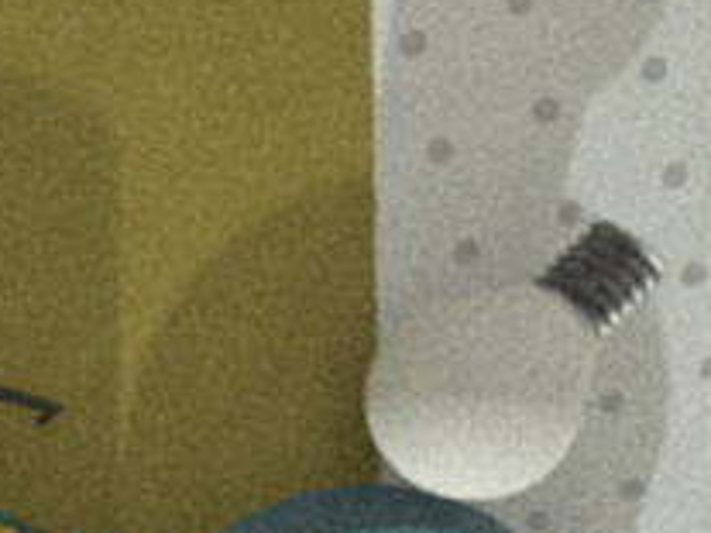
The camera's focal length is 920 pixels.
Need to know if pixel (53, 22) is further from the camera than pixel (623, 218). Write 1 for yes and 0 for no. 0
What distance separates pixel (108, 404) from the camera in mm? around 189mm
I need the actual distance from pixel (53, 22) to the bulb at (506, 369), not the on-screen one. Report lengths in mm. around 106mm
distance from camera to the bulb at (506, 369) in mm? around 173mm
